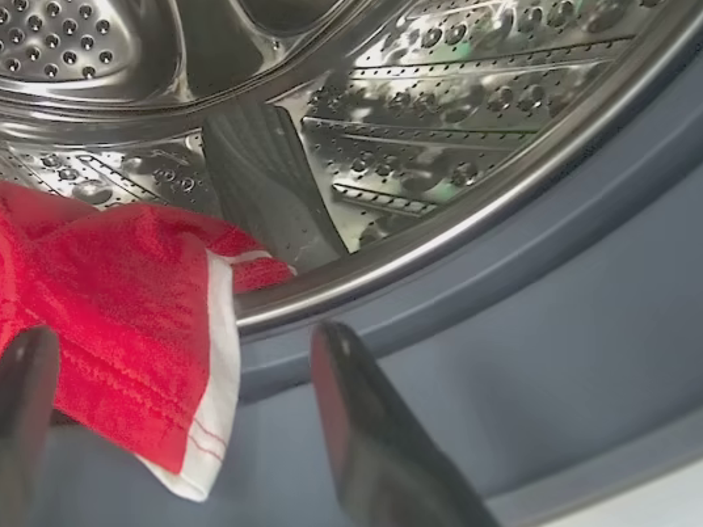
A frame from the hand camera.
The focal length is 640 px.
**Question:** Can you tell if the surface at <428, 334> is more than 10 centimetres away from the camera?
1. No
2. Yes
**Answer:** 2

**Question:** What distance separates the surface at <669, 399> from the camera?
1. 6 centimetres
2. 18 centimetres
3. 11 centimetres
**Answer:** 2

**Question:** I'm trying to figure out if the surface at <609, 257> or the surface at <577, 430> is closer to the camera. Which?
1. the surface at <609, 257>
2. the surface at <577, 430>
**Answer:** 2

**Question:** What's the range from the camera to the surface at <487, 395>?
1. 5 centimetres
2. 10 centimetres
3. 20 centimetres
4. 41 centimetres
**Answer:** 3

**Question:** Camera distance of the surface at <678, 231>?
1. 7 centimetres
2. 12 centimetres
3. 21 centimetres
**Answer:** 3

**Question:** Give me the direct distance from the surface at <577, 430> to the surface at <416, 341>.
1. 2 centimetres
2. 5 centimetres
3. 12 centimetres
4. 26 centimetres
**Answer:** 2

